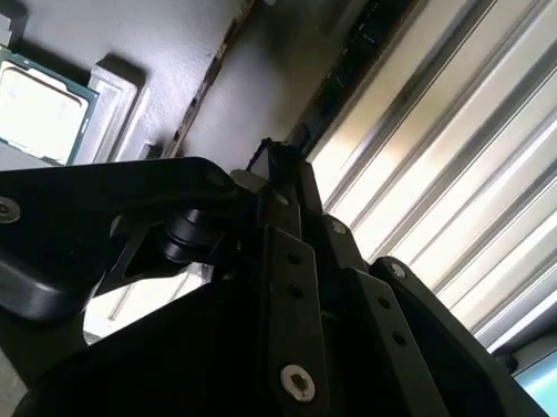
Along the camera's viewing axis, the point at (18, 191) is 0.075 m out.
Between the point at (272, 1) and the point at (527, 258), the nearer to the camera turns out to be the point at (272, 1).
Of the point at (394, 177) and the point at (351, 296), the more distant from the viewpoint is the point at (394, 177).
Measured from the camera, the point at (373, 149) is 0.194 m away.
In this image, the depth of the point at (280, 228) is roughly 0.104 m.
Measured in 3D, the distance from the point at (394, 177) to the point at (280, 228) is 0.113 m.
